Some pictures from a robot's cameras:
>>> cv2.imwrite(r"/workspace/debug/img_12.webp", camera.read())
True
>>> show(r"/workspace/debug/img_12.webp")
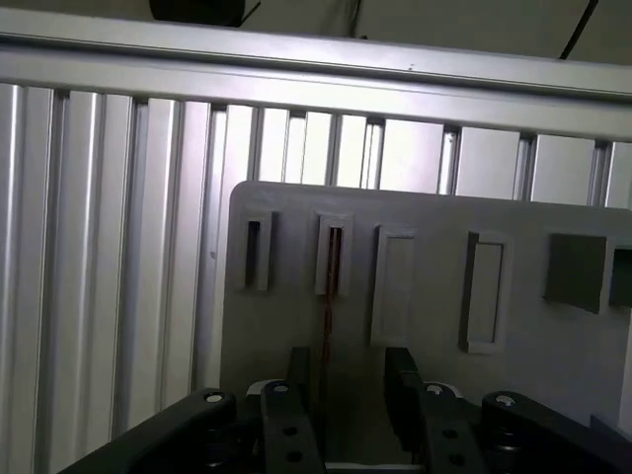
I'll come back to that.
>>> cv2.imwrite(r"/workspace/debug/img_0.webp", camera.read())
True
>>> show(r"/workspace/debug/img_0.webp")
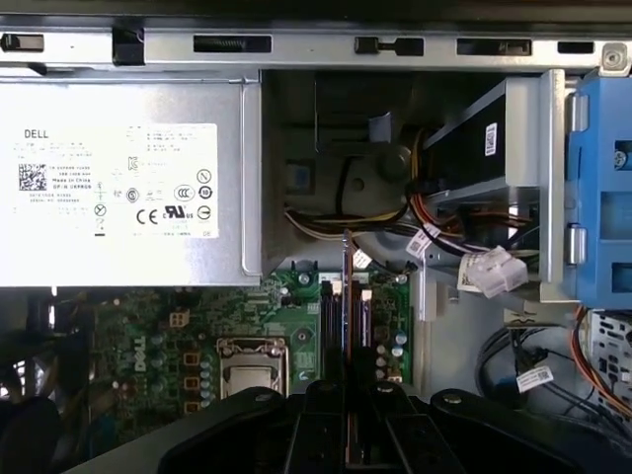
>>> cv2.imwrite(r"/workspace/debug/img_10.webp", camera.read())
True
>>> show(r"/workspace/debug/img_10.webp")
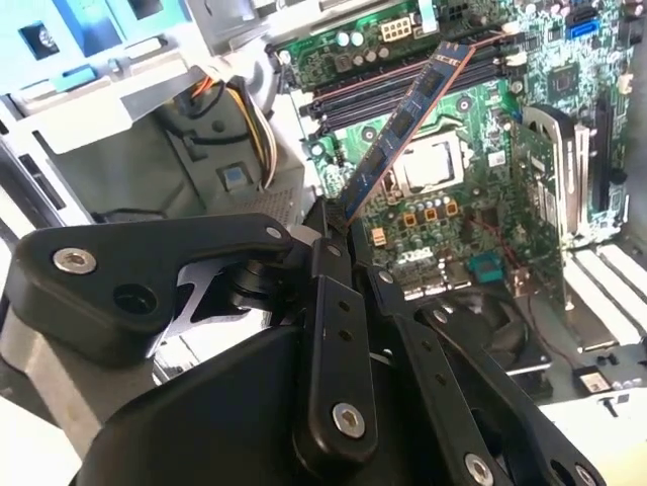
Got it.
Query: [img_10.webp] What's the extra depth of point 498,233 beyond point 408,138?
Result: 8.9 inches.
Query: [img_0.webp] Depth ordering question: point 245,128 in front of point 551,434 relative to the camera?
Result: Nope.
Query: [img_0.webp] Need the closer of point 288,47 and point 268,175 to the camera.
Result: Point 288,47.
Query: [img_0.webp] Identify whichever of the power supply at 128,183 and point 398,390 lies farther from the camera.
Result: The power supply at 128,183.
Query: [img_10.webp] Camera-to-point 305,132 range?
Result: 12.3 inches.
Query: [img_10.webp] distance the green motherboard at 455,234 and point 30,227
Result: 12.4 inches.
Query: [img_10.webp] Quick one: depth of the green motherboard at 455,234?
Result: 14.4 inches.
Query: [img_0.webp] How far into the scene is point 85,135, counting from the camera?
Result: 5.7 inches.
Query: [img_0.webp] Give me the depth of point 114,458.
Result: 3.1 inches.
